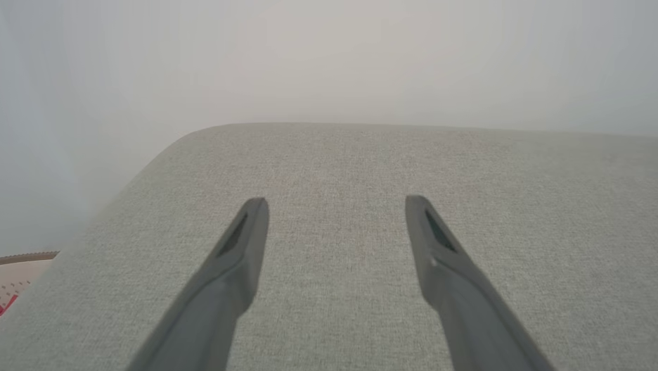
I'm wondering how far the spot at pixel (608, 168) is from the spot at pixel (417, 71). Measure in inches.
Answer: About 12.6 in.
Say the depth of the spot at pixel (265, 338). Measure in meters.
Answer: About 0.228 m.
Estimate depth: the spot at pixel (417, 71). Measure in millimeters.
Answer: About 557 mm.
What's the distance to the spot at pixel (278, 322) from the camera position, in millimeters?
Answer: About 235 mm.
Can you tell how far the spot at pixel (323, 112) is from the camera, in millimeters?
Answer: About 602 mm.
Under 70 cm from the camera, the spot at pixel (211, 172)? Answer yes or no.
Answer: Yes.
